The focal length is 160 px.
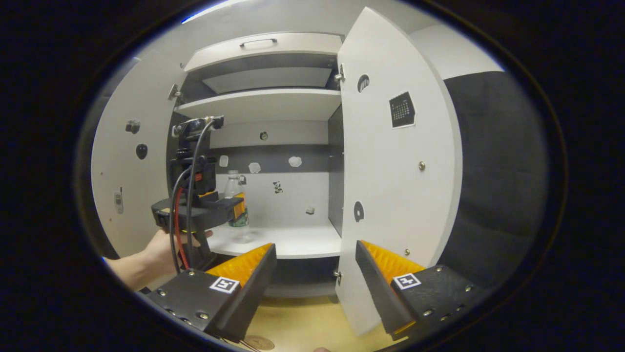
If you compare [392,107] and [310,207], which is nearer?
[392,107]

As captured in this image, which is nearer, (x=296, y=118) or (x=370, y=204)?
(x=370, y=204)

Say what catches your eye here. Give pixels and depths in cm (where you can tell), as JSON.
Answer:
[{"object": "wooden tabletop", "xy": [302, 322]}, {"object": "bottle", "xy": [234, 188], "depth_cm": 39.7}, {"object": "handle", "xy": [259, 44]}, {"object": "round brown disc", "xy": [259, 343]}]

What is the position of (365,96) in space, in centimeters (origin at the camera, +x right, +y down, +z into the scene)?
(8.7, -15.4, 21.0)

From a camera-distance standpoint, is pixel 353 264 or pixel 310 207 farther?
pixel 310 207

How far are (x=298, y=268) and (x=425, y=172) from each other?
609 mm

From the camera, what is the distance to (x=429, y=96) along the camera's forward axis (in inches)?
3.49

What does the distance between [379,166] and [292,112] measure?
38.8 cm

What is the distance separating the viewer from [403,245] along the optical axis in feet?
0.461

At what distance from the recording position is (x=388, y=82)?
0.466 feet

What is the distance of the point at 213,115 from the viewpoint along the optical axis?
38.7 cm

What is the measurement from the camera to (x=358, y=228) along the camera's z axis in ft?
0.885

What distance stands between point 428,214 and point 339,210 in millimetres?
353

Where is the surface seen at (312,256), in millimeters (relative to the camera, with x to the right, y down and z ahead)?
(0, 210, 336)

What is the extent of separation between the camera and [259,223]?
522 millimetres

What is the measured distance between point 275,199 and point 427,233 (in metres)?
0.529

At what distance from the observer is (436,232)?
96 millimetres

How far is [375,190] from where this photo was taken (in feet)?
0.701
